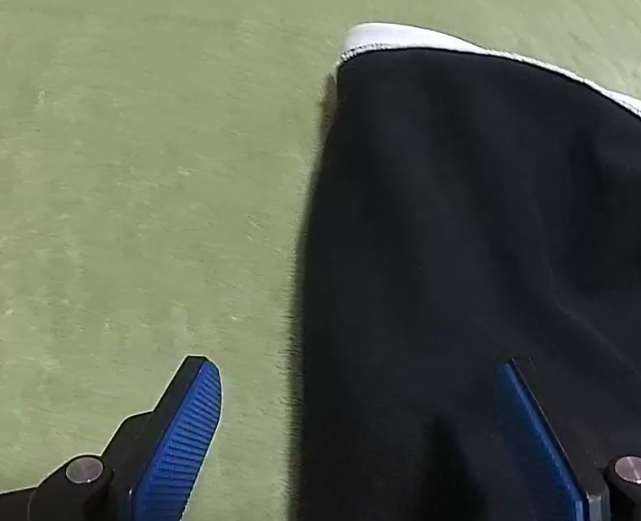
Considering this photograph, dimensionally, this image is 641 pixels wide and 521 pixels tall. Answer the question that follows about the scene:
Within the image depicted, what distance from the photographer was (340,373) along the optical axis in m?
0.163

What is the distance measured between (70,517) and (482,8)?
1.371 ft

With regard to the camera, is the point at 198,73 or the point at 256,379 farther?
the point at 198,73

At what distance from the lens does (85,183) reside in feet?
0.690

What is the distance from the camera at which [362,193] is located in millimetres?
196

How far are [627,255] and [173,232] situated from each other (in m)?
0.188

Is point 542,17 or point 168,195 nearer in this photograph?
point 168,195

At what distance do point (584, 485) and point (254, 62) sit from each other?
0.856 ft

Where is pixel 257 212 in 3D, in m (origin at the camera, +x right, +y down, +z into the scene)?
(-0.027, -0.020, 0.220)

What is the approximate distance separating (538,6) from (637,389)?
371 millimetres

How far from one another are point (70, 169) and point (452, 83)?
0.567 ft

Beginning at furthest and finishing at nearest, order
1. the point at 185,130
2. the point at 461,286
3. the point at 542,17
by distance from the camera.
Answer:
the point at 542,17 → the point at 185,130 → the point at 461,286

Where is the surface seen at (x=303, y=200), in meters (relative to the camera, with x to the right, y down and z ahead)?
(-0.007, -0.026, 0.229)

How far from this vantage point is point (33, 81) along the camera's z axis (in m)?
0.235

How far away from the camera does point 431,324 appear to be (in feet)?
0.548

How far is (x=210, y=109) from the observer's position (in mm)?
246

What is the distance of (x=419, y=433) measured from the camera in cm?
14.7

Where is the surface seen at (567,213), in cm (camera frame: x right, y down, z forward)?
(9.9, -1.8, 19.3)

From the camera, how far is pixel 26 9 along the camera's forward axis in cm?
26.3

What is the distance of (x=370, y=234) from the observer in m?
0.187

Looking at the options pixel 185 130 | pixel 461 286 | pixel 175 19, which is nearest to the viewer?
pixel 461 286

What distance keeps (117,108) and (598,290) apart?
0.233 m
